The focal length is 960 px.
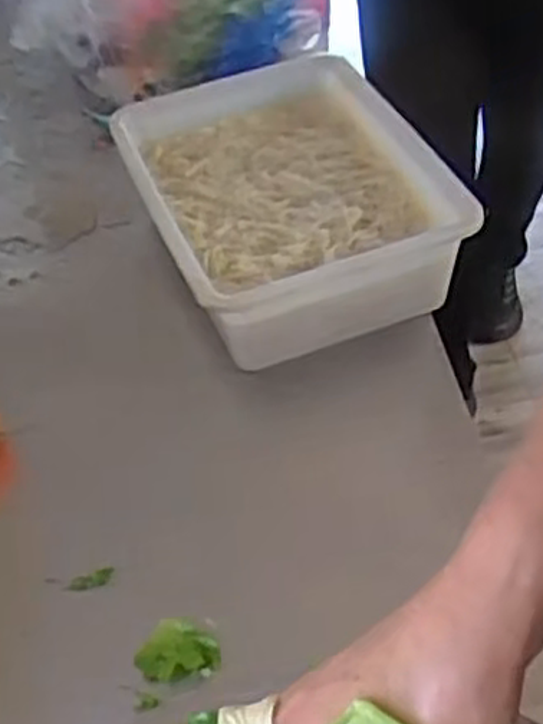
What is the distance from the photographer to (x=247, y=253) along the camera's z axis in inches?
33.01

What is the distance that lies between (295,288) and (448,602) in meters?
0.488

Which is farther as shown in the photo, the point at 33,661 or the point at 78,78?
the point at 78,78

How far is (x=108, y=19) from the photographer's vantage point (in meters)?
1.052

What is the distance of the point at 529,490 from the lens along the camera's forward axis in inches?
12.17

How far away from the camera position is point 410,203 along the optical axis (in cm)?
85.3

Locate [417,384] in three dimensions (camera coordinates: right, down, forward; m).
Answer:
(0.136, 0.022, 0.888)

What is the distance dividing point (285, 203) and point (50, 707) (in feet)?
1.556

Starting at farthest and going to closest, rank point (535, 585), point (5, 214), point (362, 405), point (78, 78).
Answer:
point (78, 78) > point (5, 214) > point (362, 405) > point (535, 585)

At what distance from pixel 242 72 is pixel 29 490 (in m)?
0.459

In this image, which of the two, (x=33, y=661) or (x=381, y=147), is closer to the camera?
(x=33, y=661)

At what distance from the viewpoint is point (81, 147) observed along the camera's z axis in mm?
1082

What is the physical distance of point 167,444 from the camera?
836 millimetres

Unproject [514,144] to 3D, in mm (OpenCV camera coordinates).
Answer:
(460, -406, 1850)

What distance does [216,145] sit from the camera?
938 mm

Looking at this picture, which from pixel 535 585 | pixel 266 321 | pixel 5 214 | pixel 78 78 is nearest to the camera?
pixel 535 585

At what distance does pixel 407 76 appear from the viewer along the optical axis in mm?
1595

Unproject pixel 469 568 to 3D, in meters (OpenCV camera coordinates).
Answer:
(0.062, 0.065, 0.296)

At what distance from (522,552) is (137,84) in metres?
0.887

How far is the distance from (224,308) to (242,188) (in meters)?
0.189

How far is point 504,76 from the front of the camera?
169.8 cm

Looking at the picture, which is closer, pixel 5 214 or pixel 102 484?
pixel 102 484

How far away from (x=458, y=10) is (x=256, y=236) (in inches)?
32.57
